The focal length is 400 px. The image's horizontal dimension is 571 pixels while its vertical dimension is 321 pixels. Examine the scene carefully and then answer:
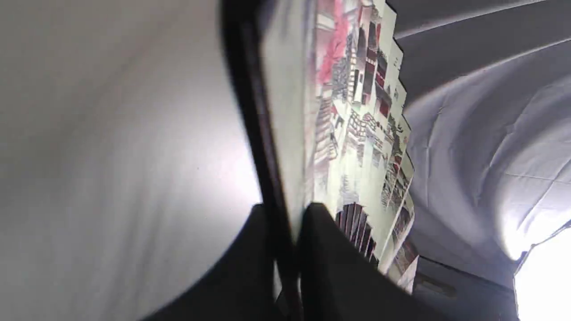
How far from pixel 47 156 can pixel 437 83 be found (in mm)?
1830

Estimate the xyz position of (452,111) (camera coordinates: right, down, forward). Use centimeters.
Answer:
(82.7, -12.5, 194.9)

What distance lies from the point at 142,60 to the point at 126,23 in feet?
0.10

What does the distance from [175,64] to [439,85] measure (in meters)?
1.73

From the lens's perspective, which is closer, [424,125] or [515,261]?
[424,125]

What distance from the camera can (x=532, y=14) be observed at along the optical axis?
137.8cm

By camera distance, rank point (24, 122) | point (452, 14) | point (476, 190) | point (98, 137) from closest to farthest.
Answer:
point (24, 122) < point (98, 137) < point (452, 14) < point (476, 190)

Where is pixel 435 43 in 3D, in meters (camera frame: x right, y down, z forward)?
(0.638, -0.387, 1.669)

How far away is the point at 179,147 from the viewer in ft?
1.17

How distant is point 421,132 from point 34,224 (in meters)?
2.12

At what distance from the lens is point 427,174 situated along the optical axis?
2.46 m

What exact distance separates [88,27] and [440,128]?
2065mm

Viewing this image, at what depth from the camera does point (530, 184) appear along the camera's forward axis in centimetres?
215.8

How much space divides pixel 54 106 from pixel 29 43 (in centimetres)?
3.8

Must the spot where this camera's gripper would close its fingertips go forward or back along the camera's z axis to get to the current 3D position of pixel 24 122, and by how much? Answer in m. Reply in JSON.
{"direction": "forward", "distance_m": 0.099}

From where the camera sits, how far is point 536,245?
268.2 centimetres

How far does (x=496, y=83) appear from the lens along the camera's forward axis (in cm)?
169.4

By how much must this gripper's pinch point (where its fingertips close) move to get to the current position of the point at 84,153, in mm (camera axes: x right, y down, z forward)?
(-130, -19, 145)

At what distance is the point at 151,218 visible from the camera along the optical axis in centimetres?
35.2

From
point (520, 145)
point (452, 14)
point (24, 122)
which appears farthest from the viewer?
point (520, 145)

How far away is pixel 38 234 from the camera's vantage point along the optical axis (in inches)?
10.09

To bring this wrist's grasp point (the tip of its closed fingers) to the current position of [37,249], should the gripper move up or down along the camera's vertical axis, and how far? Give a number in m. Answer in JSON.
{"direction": "down", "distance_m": 0.042}

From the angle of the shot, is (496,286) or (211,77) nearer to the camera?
(211,77)

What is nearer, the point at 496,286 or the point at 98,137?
the point at 98,137

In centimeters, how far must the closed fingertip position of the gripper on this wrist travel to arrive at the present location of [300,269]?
1.4

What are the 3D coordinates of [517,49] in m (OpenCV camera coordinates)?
(0.886, -0.328, 1.514)

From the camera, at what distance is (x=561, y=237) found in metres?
2.70
